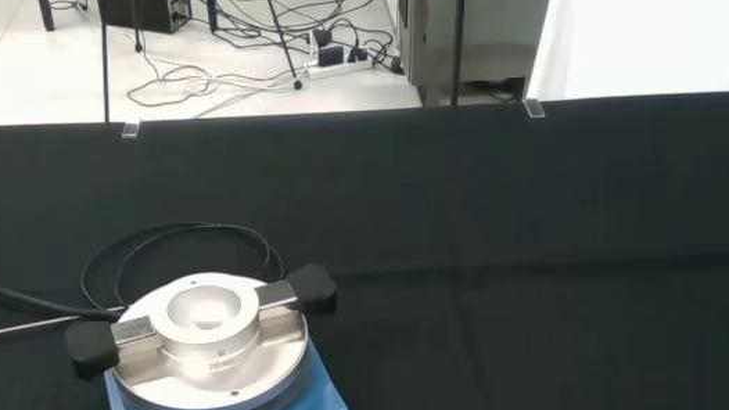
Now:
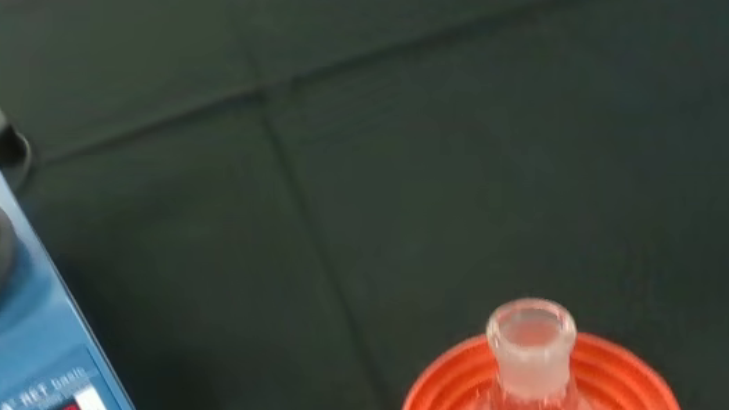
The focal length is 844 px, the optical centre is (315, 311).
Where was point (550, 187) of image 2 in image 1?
[656, 409]
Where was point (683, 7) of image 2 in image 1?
out of view
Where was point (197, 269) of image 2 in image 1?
[403, 397]
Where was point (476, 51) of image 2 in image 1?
[616, 286]
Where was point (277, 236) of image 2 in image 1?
[460, 388]
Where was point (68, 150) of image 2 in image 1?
hidden
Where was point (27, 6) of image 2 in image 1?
[276, 139]
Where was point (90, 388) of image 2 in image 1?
out of view
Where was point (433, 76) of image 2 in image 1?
[582, 296]
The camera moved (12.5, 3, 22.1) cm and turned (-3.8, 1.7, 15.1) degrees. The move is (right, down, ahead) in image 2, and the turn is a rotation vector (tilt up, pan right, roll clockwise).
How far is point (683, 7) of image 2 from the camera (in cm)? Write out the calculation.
Match in image 1: out of view, so can't triangulate
Depth by eye: about 55.4 cm
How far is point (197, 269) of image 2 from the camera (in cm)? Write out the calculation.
Match in image 1: (403, 397)
Lens distortion: small
Without the rotation = (403, 397) rotated by (3.8, -1.7, -15.1) degrees = (390, 319)
Parallax in x = 390 - 197 = 193 px
Pixels from centre = 390 - 315 = 75 px
Depth = (focal length * move right - pixels from centre * move ahead) / parallax = (844 * 12.5 - 75 * 22.1) / 193 = (10550 - 1657.5) / 193 = 8892.5 / 193 = 46.1 cm
